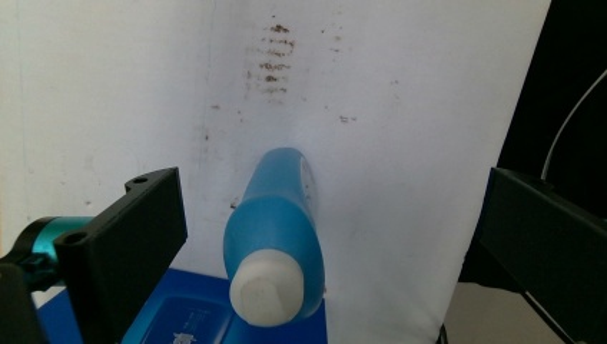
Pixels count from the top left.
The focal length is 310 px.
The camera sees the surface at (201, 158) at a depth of 12.5 inches.
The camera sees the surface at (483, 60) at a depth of 11.5 inches.
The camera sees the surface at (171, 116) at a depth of 12.1 inches.
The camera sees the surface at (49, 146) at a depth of 12.4 inches.
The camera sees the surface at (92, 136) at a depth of 12.3 inches.
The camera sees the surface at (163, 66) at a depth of 11.6 inches.
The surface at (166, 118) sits 12.1 inches from the camera.
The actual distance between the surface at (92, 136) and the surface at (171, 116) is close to 3.3 inches.
